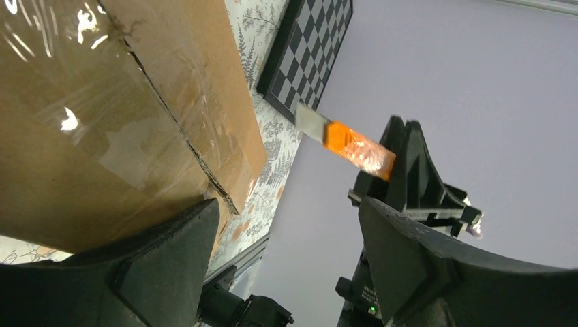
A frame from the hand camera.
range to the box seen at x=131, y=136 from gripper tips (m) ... 0.080
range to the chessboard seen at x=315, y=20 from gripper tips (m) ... 0.427
